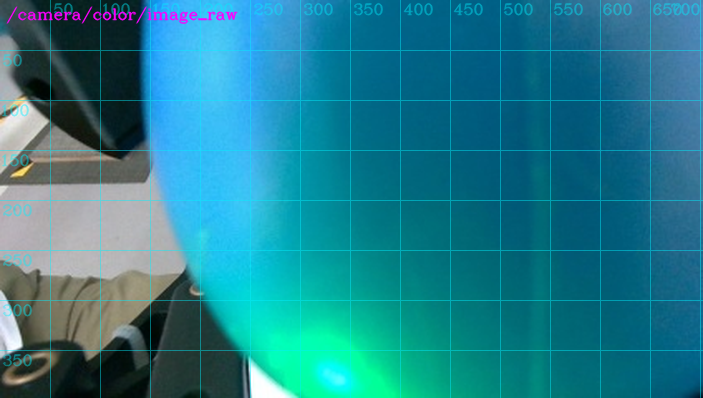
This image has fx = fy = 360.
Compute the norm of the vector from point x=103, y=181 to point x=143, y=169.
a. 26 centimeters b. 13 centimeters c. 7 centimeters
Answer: b. 13 centimeters
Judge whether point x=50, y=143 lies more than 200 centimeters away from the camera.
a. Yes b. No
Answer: b. No
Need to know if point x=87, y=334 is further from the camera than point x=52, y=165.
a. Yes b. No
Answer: b. No
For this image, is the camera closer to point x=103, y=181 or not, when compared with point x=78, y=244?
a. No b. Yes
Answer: a. No
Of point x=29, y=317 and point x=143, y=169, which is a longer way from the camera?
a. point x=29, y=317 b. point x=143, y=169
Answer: b. point x=143, y=169
